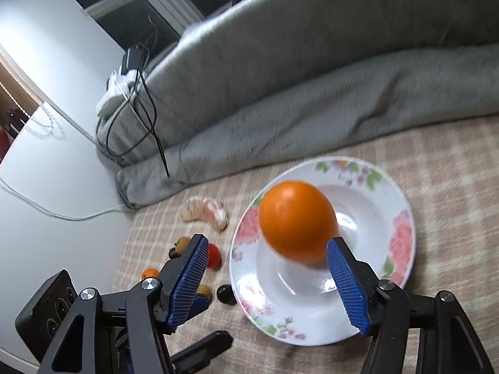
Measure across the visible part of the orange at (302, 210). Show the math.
Actual span ≈ 6.7 cm
Edge pixels: (282, 257), (314, 185)
Span in pixels = √((314 − 282)² + (257 − 185)²) = 79 px
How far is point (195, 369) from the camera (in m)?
0.106
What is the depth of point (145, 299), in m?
0.064
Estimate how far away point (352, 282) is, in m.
0.081
